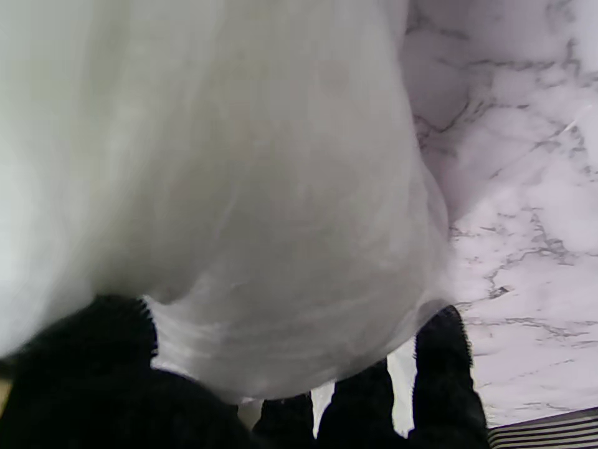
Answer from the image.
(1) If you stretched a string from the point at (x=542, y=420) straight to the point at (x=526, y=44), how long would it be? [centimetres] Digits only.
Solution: 45.0
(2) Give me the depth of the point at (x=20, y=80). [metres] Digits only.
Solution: 0.081
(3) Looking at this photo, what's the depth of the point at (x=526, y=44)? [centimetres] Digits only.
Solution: 11.4
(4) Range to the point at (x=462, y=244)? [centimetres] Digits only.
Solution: 18.2
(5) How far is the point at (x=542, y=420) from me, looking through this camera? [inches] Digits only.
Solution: 15.5
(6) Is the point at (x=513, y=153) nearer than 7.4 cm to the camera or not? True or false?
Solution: False.
